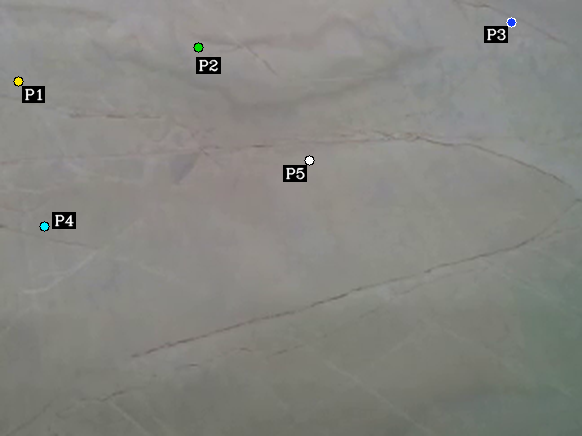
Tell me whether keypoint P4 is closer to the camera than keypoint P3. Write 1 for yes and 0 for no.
1
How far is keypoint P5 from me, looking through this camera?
approximately 18.5 centimetres
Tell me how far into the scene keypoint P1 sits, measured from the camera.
approximately 19.3 centimetres
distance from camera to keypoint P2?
approximately 20.5 centimetres
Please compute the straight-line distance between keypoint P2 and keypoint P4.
approximately 7.2 centimetres
